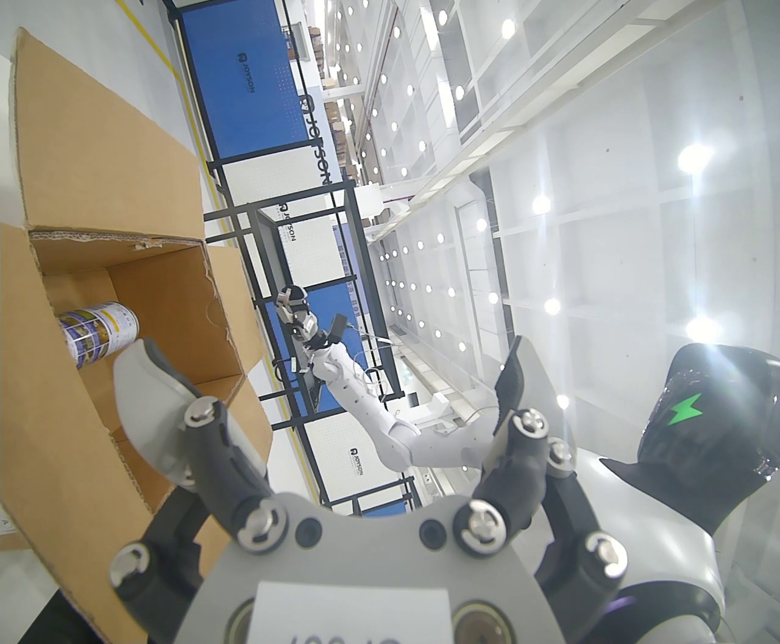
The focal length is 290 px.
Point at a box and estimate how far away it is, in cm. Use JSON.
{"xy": [109, 191], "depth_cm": 23.6}
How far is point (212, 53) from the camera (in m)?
2.491
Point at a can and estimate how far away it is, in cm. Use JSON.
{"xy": [95, 332], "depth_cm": 30.7}
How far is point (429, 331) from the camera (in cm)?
721.8
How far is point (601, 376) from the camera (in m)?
4.281
